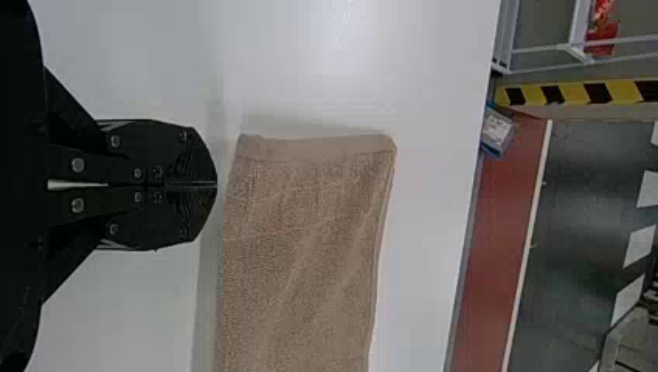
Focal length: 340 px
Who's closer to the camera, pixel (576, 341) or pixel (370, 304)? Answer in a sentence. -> Out of pixel (576, 341) and pixel (370, 304), closest to the camera is pixel (370, 304).
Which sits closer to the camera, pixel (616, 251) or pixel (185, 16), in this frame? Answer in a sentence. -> Of pixel (616, 251) and pixel (185, 16), the shallower in depth is pixel (185, 16).
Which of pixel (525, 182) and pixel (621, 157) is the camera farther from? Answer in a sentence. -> Between pixel (525, 182) and pixel (621, 157), the object deeper in the scene is pixel (621, 157).
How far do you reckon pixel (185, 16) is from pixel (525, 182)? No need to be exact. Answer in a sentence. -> The estimated distance from pixel (525, 182) to pixel (185, 16) is 2.7 meters.
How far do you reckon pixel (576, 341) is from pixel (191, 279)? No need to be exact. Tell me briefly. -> Straight-line distance, pixel (576, 341) to pixel (191, 279): 5.2 meters.
